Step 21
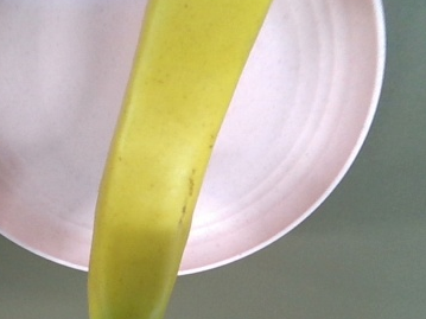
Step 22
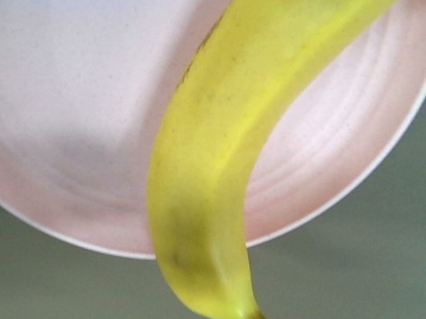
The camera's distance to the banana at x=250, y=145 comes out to 167 millimetres.
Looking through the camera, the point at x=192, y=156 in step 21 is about 129 millimetres away.
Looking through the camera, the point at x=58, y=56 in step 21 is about 197 millimetres away.
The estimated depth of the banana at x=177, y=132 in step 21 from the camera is 126 millimetres.
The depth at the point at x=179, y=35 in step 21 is 120 millimetres.
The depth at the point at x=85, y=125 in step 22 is 200 millimetres.
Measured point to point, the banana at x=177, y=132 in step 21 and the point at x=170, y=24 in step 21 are 28 millimetres apart.
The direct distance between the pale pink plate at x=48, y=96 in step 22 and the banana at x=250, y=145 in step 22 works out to 88 millimetres.
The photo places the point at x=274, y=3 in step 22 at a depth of 142 millimetres.
